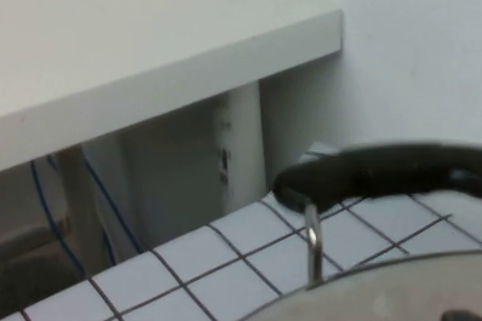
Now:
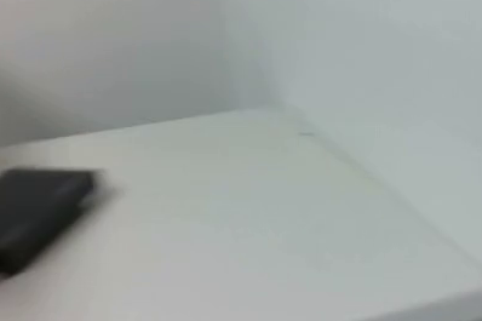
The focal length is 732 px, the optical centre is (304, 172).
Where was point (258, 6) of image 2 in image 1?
out of view
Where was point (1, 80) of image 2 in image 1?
out of view
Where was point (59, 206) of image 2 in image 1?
out of view
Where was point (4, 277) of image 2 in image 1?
out of view
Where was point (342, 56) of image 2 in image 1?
out of view
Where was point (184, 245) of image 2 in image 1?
out of view
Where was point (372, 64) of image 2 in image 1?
out of view
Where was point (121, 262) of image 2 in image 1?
out of view
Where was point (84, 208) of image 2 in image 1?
out of view
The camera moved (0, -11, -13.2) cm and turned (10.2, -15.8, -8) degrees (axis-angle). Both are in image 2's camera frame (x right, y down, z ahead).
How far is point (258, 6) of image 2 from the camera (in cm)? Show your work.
Same point in image 1: out of view, so can't triangulate
Depth by eye ≈ 106.5 cm
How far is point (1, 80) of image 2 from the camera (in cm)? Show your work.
Same point in image 1: out of view, so can't triangulate
Depth by eye ≈ 112.0 cm
